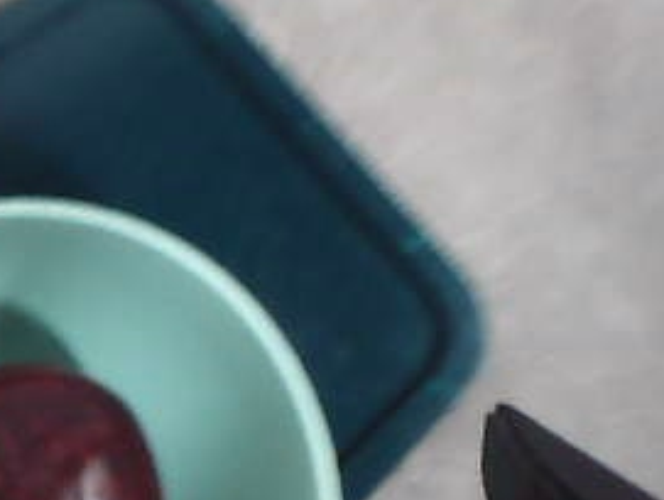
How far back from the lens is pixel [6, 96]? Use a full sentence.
Looking through the camera, pixel [6, 96] is about 29.0 centimetres away.
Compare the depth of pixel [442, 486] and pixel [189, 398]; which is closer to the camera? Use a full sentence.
Between pixel [442, 486] and pixel [189, 398], the one closer to the camera is pixel [189, 398].
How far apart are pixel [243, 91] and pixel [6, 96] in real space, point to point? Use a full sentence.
The distance of pixel [243, 91] from pixel [6, 96] is about 6.9 centimetres.
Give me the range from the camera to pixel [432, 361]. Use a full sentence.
In this image, the depth of pixel [432, 361] is roughly 31.5 centimetres.
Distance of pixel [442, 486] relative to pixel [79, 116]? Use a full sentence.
From pixel [79, 116] to pixel [442, 486] it is 14.0 centimetres.
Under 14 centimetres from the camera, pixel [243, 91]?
no
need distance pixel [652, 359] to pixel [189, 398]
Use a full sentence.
Measured point to point, pixel [652, 359] and pixel [189, 398] are 15.6 centimetres apart.
